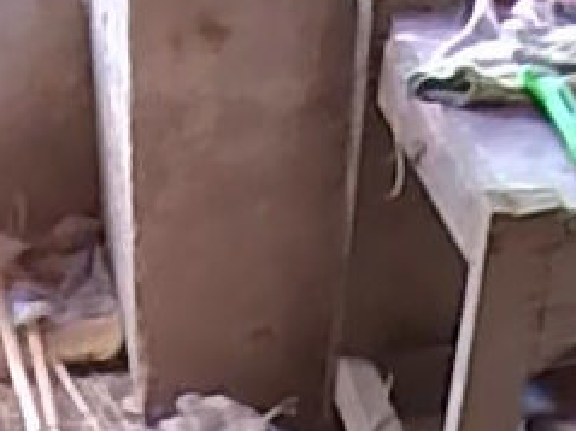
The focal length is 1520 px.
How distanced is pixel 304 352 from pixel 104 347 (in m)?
0.203

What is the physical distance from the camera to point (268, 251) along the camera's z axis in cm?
147.7

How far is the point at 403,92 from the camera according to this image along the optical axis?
1.192m

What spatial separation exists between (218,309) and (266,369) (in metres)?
0.079

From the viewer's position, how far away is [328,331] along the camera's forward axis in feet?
4.823

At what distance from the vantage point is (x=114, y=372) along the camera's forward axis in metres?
1.525

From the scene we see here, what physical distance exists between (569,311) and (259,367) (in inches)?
21.27

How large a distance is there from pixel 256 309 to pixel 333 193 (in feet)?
0.584

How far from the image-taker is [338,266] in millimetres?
1429

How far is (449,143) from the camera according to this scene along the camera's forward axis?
115.3cm

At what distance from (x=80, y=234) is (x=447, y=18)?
0.676 meters

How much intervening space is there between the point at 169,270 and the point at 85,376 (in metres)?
0.139

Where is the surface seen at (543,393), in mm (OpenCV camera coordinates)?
(256, 178, 1513)

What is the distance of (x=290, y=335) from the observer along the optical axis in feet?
4.957

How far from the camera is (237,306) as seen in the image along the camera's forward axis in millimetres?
1528

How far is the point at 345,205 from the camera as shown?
1.380 m

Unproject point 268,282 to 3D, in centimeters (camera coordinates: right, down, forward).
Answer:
(-1.9, 6.6, 149.3)

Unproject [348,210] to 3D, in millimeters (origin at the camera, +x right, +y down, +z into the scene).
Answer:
(54, -4, 1360)
